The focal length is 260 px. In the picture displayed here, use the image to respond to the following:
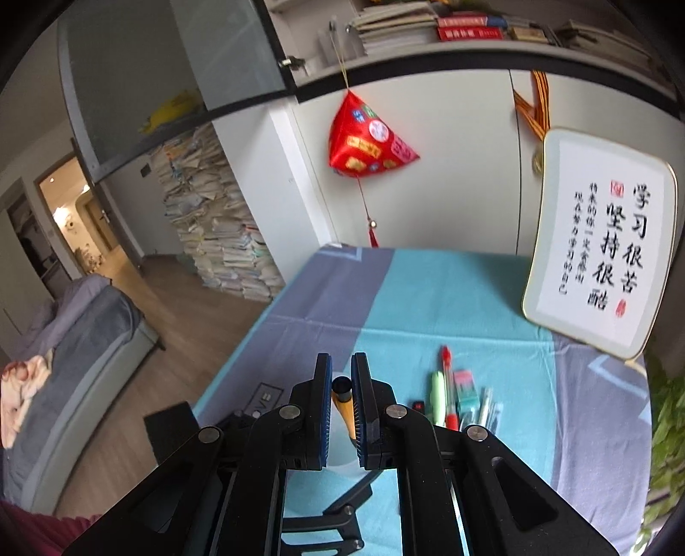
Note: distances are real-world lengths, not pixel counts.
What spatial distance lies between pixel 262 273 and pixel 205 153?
1.957 feet

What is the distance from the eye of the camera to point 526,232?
1.620ft

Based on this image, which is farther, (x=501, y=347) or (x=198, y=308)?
(x=198, y=308)

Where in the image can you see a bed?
(73,342)

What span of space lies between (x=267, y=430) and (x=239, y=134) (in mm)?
751

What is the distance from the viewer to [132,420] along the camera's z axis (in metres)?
0.927

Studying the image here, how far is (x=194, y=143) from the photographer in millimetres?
821

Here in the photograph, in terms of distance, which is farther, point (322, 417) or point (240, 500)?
point (322, 417)

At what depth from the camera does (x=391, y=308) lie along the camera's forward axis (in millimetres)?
359

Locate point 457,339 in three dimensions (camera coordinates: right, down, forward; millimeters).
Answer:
(138, 56, 289)

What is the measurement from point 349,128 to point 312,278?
0.296 m

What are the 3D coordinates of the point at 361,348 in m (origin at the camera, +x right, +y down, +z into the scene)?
(0.027, 0.070, 0.323)

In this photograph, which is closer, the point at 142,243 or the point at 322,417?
the point at 322,417

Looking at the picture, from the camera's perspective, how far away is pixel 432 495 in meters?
0.044

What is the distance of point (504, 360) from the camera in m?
0.245

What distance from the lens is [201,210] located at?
3.609 ft

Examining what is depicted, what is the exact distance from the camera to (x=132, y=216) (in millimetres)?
2383

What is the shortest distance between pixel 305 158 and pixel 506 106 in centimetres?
50.8
